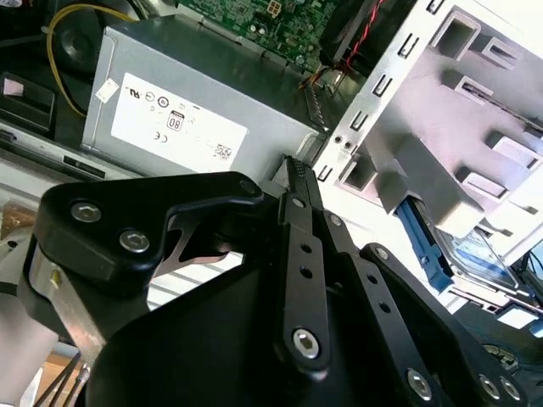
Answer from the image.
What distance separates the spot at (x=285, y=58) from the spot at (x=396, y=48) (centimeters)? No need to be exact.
17 cm.
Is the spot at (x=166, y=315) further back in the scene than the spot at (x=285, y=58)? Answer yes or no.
No.
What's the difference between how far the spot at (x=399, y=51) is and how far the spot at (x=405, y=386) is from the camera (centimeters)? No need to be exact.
10 cm.
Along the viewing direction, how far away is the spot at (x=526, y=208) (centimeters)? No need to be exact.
41 cm.
